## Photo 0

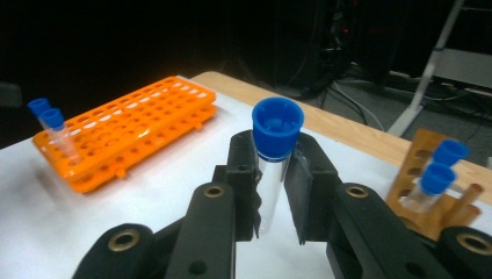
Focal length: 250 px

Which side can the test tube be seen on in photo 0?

left

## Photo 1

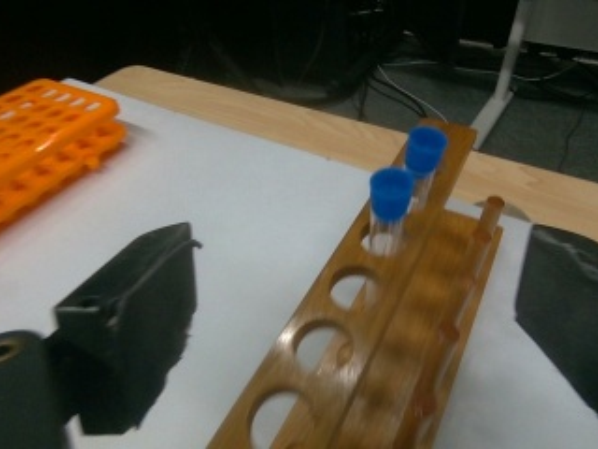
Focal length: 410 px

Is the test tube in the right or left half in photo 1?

right

